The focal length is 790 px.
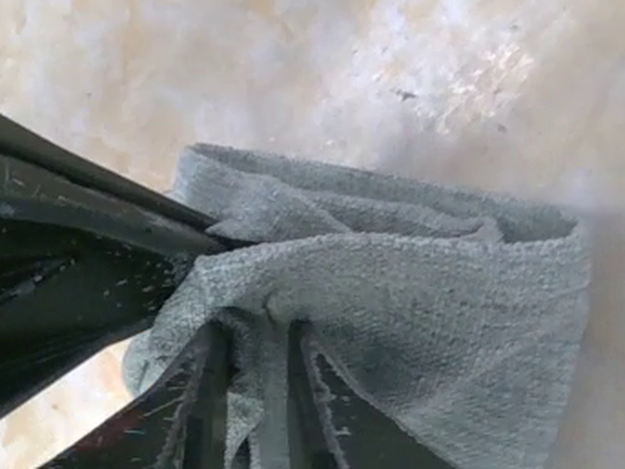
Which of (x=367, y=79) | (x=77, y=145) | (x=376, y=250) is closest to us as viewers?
(x=376, y=250)

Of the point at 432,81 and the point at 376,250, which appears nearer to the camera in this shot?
the point at 376,250

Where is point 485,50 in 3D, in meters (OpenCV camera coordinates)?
(0.036, -0.038, 0.166)

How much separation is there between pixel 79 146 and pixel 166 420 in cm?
15.3

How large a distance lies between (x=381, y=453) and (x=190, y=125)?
13.7cm

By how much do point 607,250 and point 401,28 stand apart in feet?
0.216

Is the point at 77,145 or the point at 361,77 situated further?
the point at 77,145

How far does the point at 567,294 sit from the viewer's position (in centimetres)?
14.3

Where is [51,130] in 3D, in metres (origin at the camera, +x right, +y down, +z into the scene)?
(-0.080, -0.032, 0.237)

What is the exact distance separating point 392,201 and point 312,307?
0.039m

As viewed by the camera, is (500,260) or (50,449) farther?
(50,449)

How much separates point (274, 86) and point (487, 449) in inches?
3.84

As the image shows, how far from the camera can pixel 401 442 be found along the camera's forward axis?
0.298 ft

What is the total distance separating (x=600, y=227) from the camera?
0.152 meters

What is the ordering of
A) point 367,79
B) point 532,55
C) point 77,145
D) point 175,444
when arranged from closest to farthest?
1. point 175,444
2. point 532,55
3. point 367,79
4. point 77,145

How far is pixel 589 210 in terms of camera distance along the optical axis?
15.3cm

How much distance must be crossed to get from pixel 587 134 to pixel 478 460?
6.6cm

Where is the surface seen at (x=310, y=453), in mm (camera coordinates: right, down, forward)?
(0, 25, 89)

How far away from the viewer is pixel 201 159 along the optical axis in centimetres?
17.2

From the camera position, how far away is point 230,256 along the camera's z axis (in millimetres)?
143

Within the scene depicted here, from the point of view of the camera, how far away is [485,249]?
0.138 meters

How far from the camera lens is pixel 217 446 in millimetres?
110

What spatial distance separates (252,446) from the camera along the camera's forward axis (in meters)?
0.158
